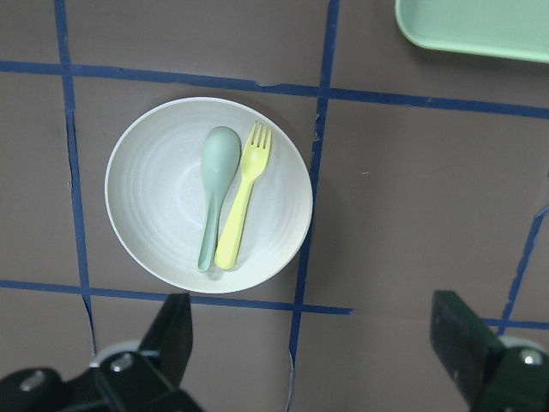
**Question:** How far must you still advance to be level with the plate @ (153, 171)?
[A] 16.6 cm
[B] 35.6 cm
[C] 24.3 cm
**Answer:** C

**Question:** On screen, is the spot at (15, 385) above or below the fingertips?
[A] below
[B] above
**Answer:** A

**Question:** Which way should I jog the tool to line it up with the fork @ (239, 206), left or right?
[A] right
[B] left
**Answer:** B

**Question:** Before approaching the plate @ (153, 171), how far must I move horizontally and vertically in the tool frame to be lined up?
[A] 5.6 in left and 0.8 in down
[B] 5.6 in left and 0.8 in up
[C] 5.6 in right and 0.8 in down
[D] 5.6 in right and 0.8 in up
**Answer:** B

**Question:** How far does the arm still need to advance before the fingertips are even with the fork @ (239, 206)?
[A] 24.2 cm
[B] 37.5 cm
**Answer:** A

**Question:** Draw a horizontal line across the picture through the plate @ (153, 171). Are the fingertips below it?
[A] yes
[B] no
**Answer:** A

